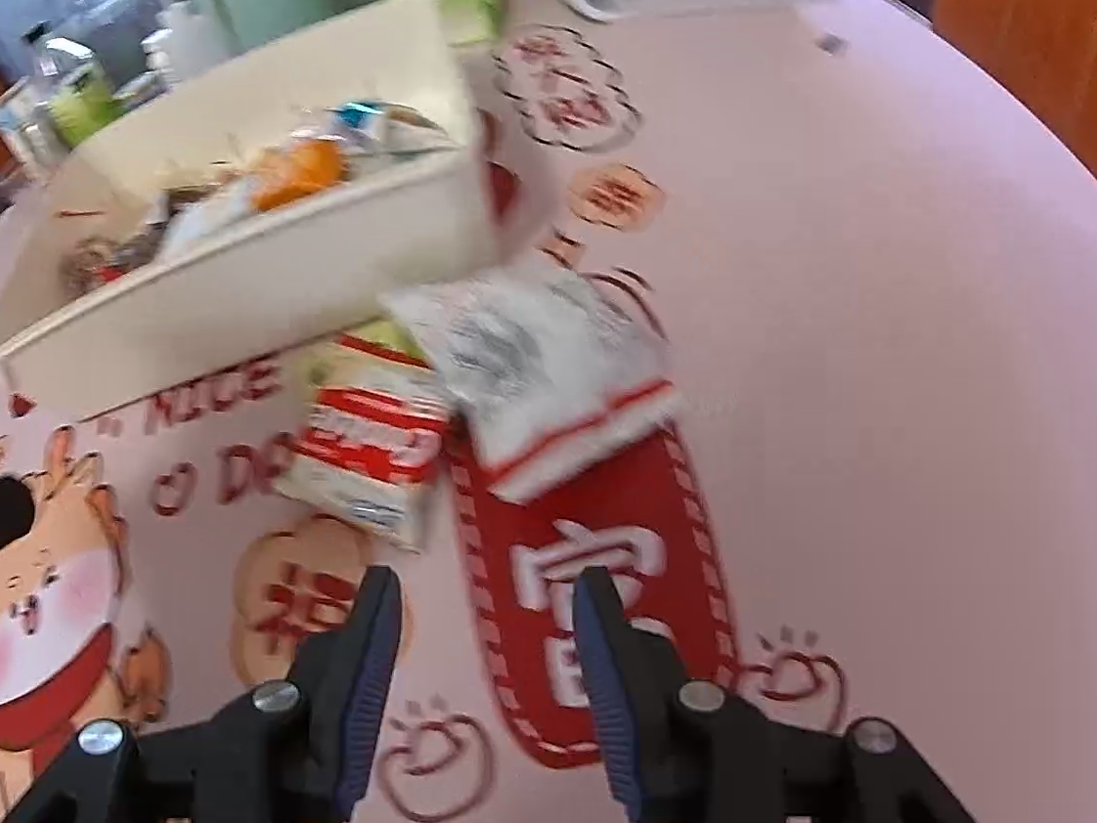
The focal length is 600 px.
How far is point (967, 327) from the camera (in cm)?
22.6
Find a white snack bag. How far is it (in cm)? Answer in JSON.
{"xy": [556, 378], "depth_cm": 20.5}
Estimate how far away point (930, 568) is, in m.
0.183
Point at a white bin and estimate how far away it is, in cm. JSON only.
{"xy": [306, 268], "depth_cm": 25.5}
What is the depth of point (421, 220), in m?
0.244
